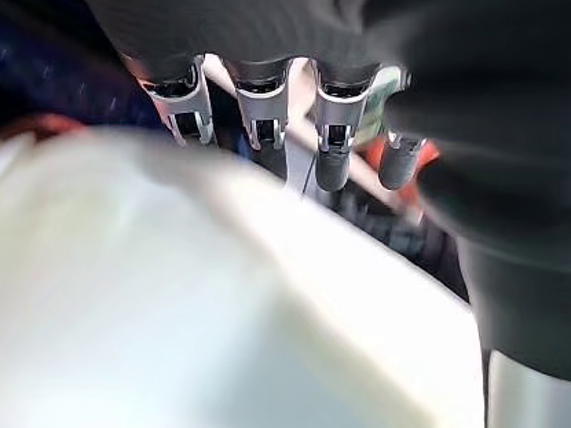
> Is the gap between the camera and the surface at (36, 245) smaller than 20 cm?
Yes
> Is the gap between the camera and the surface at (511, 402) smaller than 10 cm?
Yes
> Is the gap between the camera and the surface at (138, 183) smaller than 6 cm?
No
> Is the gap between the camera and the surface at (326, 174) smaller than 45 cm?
Yes
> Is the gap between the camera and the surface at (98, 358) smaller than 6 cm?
No
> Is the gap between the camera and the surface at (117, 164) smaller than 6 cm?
No
